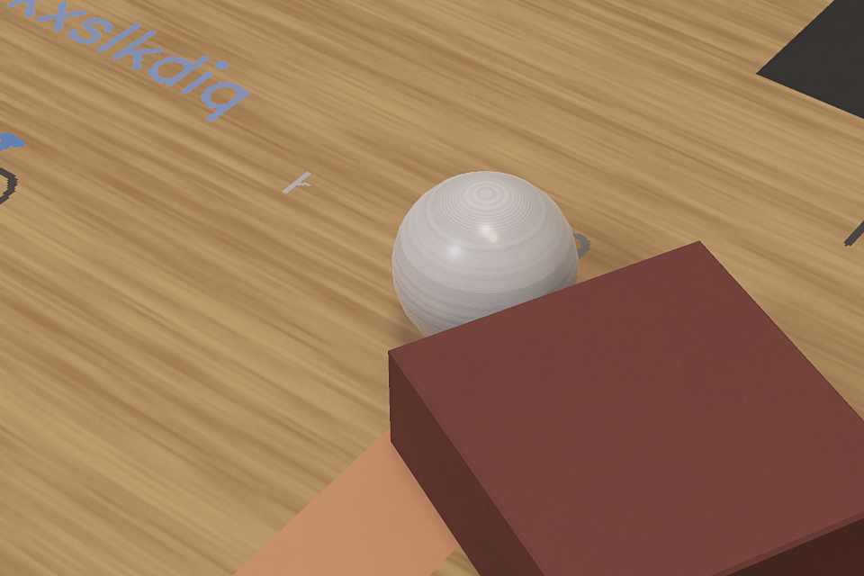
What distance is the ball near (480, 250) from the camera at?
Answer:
I'd estimate 40.8 centimeters.
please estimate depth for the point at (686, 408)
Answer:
It's roughly 38.6 centimeters from the lens.
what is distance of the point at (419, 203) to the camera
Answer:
About 42.2 centimeters from the camera.
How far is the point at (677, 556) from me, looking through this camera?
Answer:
That's 35.9 centimeters.
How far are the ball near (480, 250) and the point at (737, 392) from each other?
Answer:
Around 6.0 centimeters, point to point.
